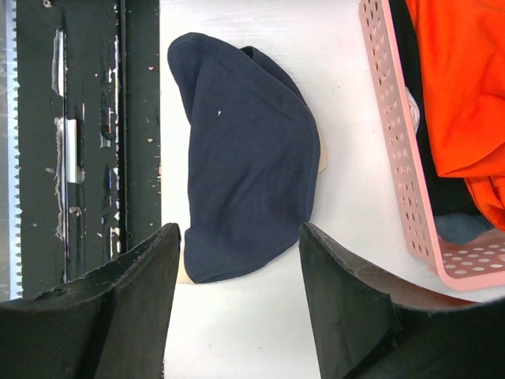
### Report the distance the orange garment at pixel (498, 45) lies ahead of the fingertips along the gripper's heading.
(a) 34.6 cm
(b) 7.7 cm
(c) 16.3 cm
(c)

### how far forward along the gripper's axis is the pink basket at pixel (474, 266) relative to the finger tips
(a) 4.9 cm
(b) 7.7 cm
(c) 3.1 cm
(a)

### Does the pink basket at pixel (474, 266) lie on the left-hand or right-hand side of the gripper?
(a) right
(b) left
(a)

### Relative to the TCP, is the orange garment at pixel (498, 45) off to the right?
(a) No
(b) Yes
(b)

